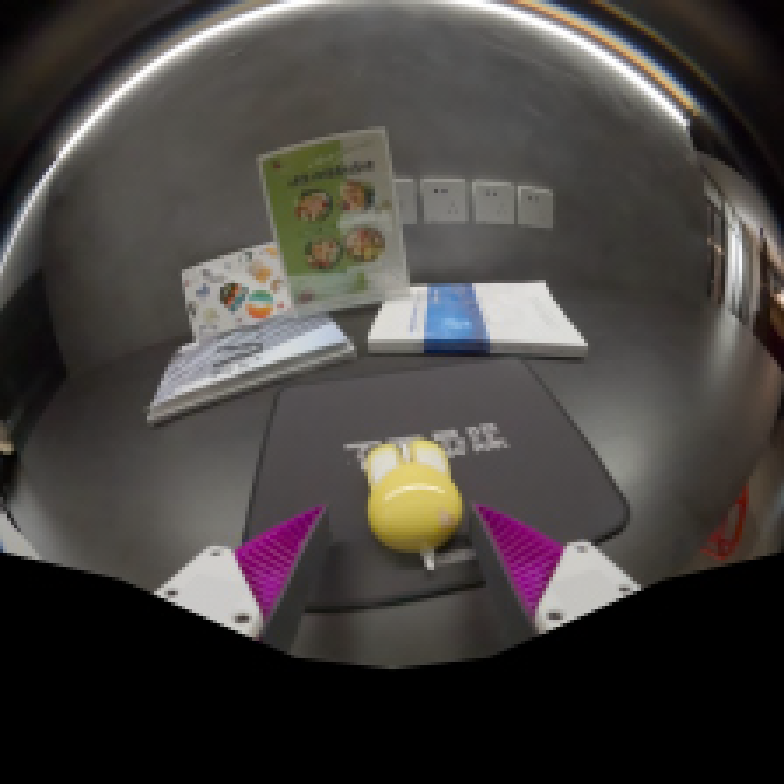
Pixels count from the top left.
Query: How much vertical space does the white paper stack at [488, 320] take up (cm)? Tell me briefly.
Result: I'd say 3.2 cm.
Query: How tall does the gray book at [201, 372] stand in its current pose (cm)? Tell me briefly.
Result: It stands 2.2 cm high.
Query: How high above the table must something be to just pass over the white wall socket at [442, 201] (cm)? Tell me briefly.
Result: Its top is 23.1 cm up.
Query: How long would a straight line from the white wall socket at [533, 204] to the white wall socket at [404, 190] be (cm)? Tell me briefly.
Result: About 27.4 cm, straight-line.
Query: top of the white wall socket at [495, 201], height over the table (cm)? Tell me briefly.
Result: It reaches 23.1 cm.
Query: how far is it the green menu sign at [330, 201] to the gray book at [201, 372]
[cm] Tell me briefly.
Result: About 33.5 cm apart.
